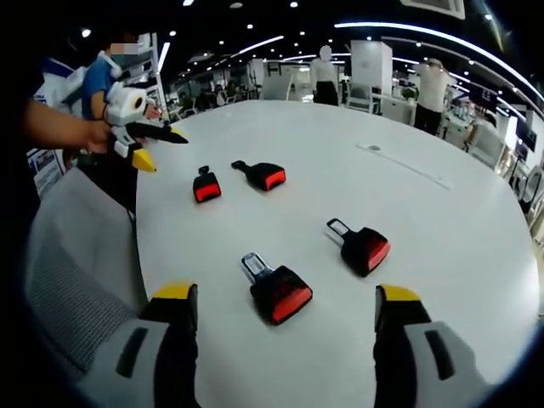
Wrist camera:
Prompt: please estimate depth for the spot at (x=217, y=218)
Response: about 27.9 centimeters

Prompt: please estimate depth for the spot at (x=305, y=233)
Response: about 24.1 centimeters

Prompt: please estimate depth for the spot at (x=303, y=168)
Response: about 37.6 centimeters

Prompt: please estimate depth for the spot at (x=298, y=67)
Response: about 499.0 centimeters

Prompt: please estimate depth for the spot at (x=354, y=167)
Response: about 37.2 centimeters

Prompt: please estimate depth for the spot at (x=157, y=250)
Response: about 23.2 centimeters

